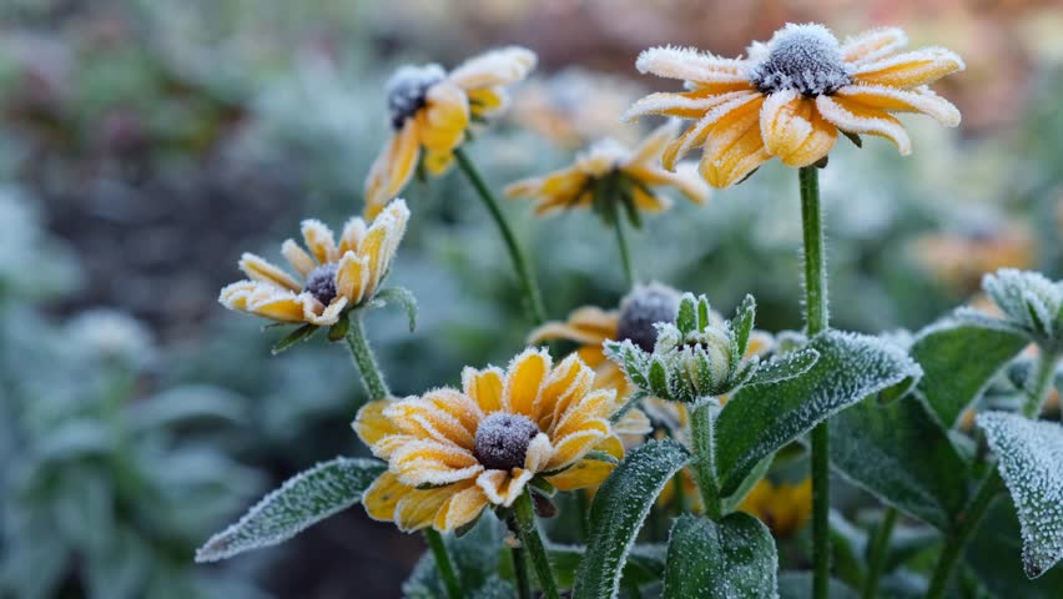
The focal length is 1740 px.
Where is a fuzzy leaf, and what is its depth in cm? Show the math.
Position in the image: (804, 401)
Endpoints: (716, 456), (893, 346)
Apparent span = sqrt((893 - 716)^2 + (456 - 346)^2) = 208 px
Actual span: about 4.4 cm
Depth = focal length * actual span / apparent span = 1740 * 4.4 / 208 = 36.8 cm
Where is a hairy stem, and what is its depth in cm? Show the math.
Position in the image: (505, 235)
Endpoints: (461, 147), (544, 321)
Apparent span = sqrt((544 - 461)^2 + (321 - 147)^2) = 193 px
Actual span: about 4.9 cm
Depth = focal length * actual span / apparent span = 1740 * 4.9 / 193 = 44.2 cm
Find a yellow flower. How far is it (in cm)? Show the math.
Position in the image: (795, 96)
Endpoints: (625, 116), (962, 69)
Apparent span = sqrt((962 - 625)^2 + (116 - 69)^2) = 340 px
Actual span: about 7.1 cm
Depth = focal length * actual span / apparent span = 1740 * 7.1 / 340 = 36.3 cm
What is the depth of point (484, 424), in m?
0.352
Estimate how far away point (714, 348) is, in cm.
34.5
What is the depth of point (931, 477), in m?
0.404
